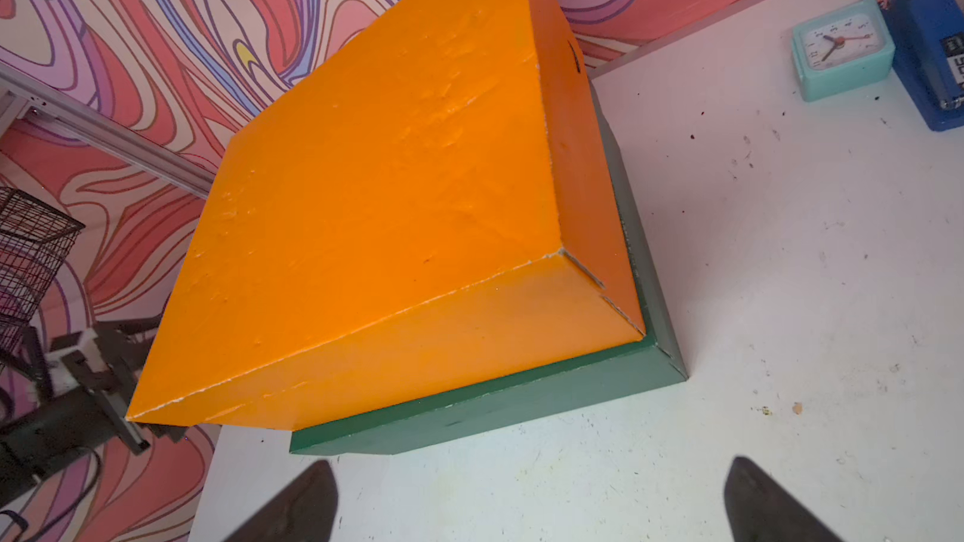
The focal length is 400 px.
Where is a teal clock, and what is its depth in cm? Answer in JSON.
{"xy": [841, 45], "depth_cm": 34.8}
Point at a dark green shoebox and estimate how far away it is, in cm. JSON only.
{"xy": [642, 366], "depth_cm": 26.5}
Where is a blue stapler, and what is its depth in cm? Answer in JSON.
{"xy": [941, 62], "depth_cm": 29.2}
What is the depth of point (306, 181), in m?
0.276
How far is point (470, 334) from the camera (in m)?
0.208
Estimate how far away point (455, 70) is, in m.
0.237
